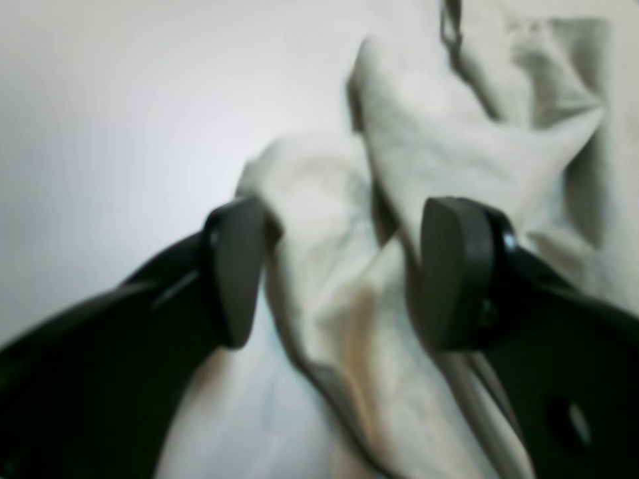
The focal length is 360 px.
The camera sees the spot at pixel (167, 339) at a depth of 7.6 cm.
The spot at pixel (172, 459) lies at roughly 12.5 cm from the camera.
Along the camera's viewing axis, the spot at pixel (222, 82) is 16.9 cm out.
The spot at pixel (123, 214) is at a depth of 14.2 cm.
